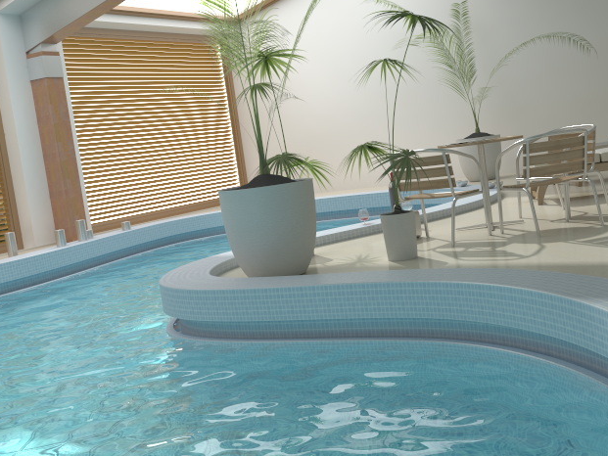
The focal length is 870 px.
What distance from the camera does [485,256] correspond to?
5647 millimetres

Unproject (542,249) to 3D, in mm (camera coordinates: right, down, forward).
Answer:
(1564, 138, 5637)

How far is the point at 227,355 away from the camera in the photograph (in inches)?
197

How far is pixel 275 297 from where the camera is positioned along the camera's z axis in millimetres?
5126

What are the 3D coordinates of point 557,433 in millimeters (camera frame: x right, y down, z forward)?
(907, 737, 3077)

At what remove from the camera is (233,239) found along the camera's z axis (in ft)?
19.3

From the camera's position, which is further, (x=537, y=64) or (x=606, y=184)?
(x=537, y=64)

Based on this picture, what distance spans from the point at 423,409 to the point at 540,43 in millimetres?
10579

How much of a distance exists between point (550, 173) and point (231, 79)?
1035 centimetres

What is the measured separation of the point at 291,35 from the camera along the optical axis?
15208 mm

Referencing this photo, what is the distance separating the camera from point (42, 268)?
9665 millimetres

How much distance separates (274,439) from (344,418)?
0.32 meters

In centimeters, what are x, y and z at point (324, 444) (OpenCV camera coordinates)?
(8, 83, 331)

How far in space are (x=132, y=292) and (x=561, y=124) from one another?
7.71 m

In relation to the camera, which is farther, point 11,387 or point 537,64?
point 537,64

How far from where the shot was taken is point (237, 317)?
529cm

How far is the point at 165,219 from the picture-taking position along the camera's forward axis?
492 inches

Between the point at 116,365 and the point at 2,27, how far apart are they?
24.7 ft

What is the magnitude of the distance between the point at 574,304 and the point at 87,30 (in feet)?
35.1

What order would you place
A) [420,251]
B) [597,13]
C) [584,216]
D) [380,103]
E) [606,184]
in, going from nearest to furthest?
[420,251], [584,216], [606,184], [597,13], [380,103]

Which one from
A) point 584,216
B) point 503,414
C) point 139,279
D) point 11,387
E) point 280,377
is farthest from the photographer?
point 139,279

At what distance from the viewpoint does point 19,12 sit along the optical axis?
11.5 metres

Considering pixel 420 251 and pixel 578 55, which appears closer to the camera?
pixel 420 251
